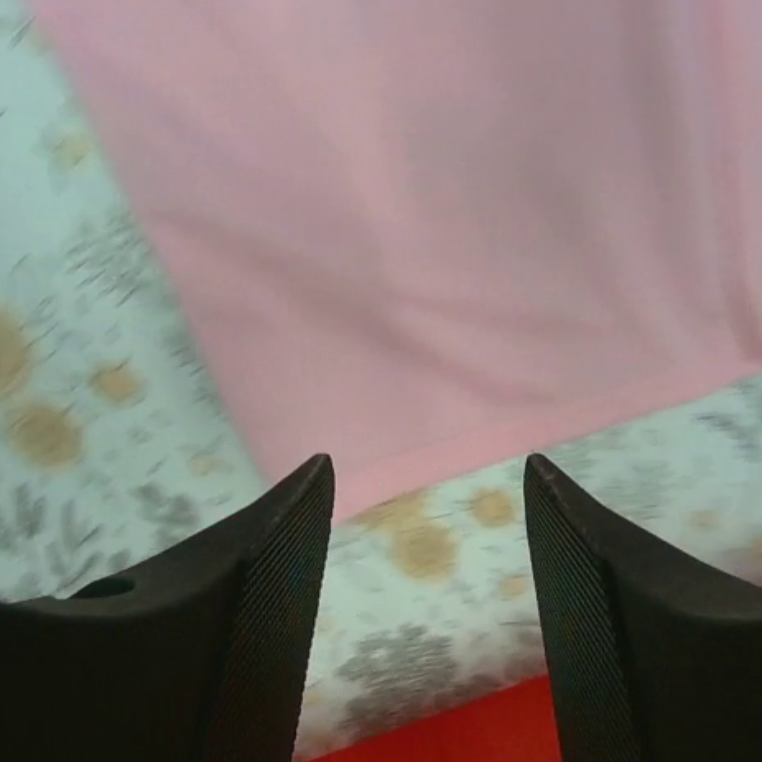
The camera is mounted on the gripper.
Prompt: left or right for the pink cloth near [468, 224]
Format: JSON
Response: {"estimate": "right"}

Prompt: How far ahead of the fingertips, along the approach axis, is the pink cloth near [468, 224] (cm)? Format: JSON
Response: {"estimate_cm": 13.9}

